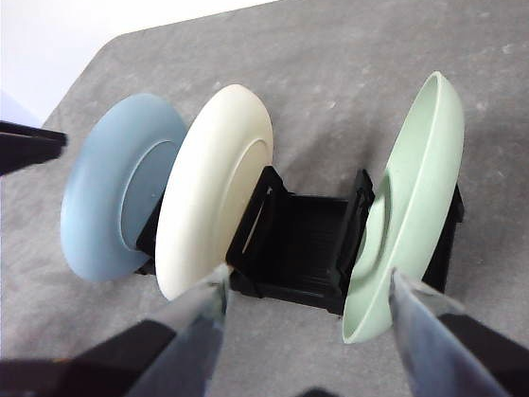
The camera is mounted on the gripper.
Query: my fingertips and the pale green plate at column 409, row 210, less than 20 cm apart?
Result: Yes
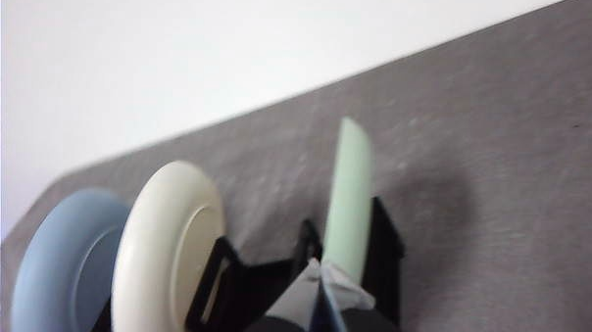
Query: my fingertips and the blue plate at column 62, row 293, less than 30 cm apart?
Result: No
